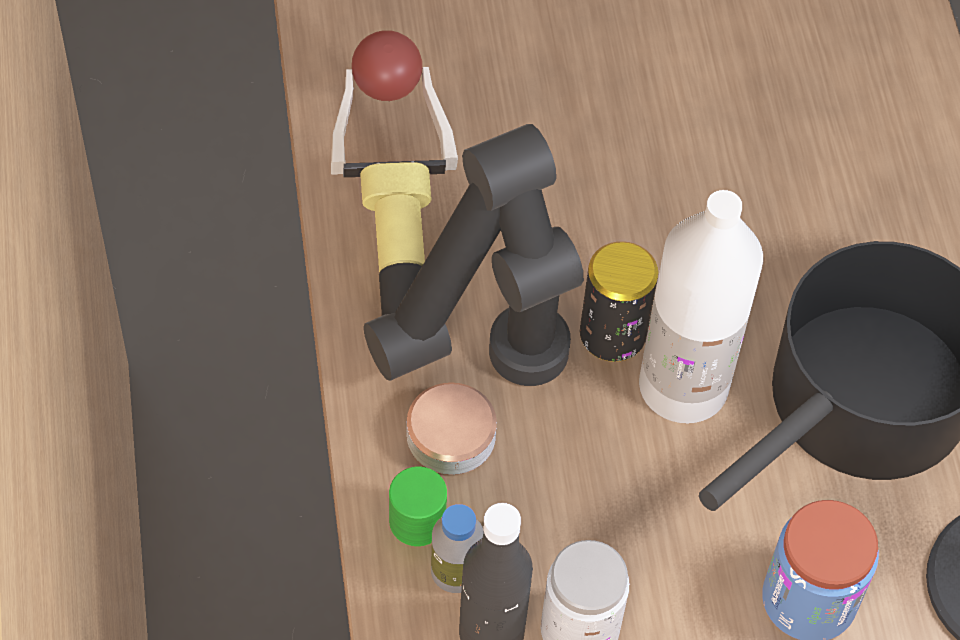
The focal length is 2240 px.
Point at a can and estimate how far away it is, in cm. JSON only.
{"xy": [618, 301], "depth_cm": 209.1}
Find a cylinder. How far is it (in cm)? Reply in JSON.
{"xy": [416, 504], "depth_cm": 203.5}
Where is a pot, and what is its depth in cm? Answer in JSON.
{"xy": [869, 362], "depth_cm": 219.6}
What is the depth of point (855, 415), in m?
2.04
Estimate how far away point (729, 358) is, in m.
2.07
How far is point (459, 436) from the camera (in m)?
2.10
